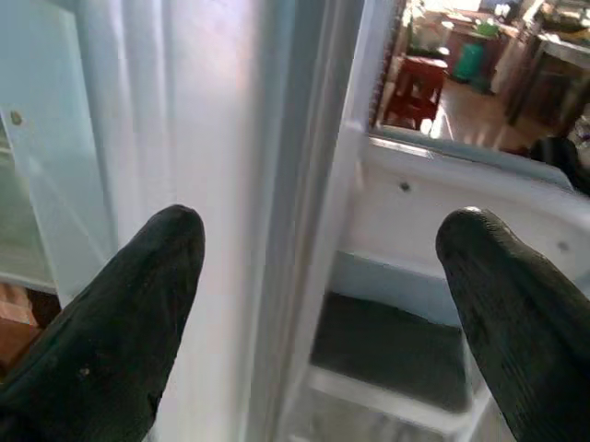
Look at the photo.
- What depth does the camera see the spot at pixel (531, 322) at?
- about 2.6 in
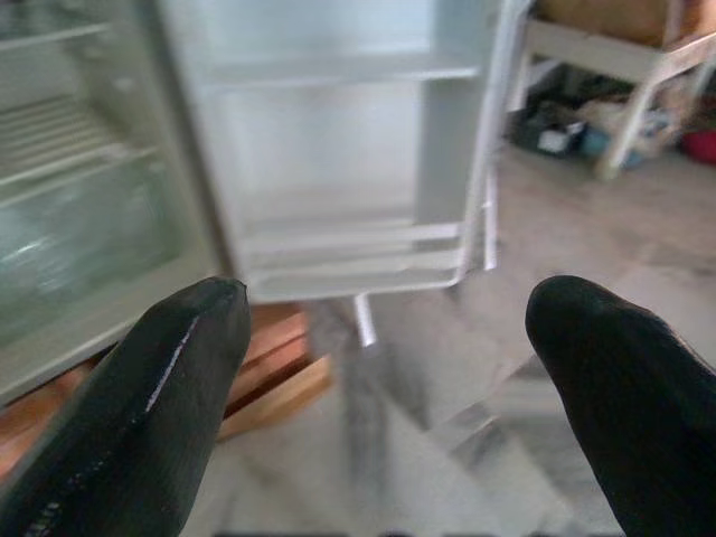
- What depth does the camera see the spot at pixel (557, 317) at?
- about 3.6 in
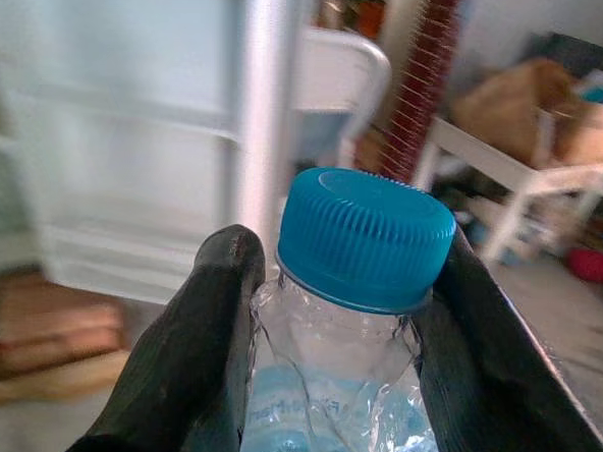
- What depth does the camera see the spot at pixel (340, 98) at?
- about 33.8 in
